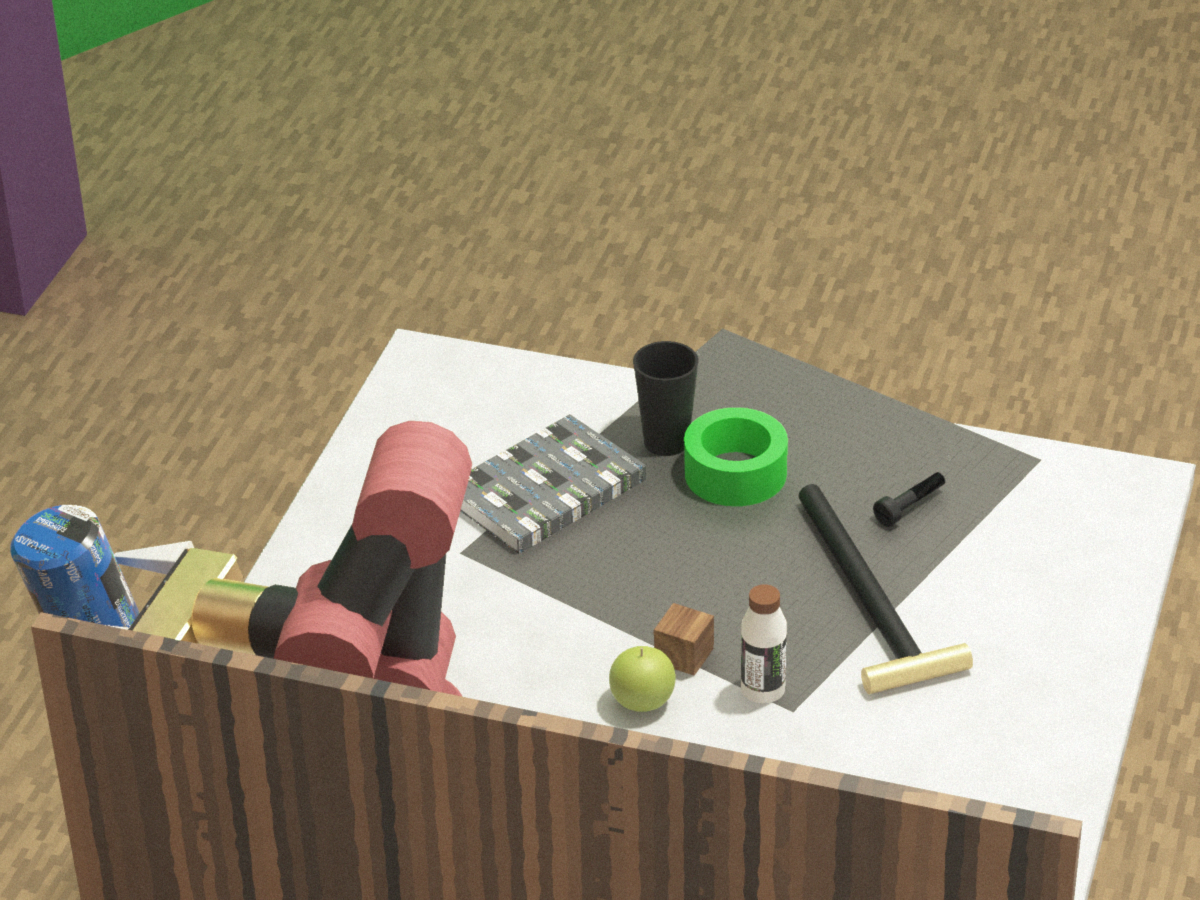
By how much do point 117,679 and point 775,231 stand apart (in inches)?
102.44

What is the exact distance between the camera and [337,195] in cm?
532.9

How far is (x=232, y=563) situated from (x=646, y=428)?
1.948ft

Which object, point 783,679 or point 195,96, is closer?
point 783,679

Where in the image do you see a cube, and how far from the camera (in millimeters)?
[685, 637], 3097 millimeters

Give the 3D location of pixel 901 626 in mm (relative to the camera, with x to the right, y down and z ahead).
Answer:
(304, 178, 3134)

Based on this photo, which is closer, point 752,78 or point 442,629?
point 442,629

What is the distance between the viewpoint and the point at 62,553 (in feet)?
9.61

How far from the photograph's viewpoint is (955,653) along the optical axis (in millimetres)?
3099

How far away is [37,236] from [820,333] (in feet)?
4.21

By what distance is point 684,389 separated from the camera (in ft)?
10.94

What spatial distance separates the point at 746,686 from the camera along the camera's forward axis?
3.08 meters

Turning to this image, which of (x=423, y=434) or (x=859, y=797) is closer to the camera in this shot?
(x=859, y=797)

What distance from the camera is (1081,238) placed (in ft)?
17.00

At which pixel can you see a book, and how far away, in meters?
(548,483), 3.331 meters

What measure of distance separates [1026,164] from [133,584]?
1.78 m

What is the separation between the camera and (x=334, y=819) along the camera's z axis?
2.81m

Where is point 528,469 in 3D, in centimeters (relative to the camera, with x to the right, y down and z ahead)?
(-7.7, 2.1, 335.1)

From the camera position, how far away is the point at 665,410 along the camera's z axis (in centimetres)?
334.9
